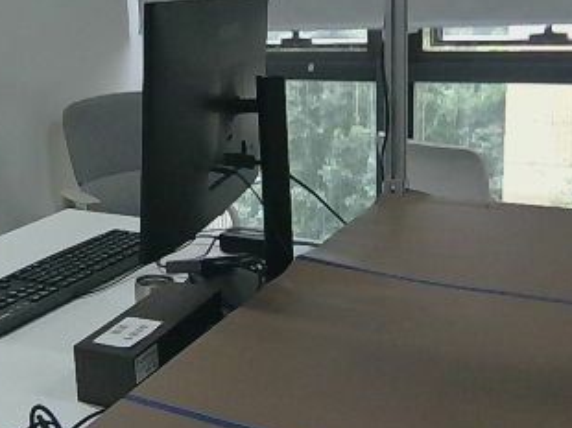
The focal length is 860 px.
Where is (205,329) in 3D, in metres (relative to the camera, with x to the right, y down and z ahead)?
(-0.102, 0.145, 1.087)

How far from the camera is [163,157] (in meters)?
1.013

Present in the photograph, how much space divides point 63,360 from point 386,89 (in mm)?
673

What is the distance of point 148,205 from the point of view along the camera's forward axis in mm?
993

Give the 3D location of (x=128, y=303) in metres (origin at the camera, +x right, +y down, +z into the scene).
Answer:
(-0.233, 0.133, 1.261)

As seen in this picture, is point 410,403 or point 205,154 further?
point 205,154

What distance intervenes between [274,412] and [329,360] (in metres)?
0.116

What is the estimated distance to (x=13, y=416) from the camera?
937 millimetres

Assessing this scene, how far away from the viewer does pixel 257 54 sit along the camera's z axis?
1.349 meters

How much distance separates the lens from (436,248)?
117.6 cm

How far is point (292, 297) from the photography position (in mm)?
1007

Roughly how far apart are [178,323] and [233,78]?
39.7 cm

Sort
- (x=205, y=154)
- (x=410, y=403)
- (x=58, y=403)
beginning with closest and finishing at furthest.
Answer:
(x=410, y=403)
(x=58, y=403)
(x=205, y=154)

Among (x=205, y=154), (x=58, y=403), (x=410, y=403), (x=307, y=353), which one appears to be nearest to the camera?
(x=410, y=403)

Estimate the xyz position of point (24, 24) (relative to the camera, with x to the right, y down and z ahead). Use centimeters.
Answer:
(-75.0, -54.5, 237.8)

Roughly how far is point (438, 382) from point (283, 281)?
11.40 inches

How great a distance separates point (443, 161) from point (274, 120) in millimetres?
1045

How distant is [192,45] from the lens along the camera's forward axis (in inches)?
41.95

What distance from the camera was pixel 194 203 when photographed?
1.139 m

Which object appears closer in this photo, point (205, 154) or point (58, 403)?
point (58, 403)

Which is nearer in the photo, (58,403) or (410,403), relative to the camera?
(410,403)

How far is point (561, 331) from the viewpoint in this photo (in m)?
0.925

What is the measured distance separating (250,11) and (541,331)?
0.651m
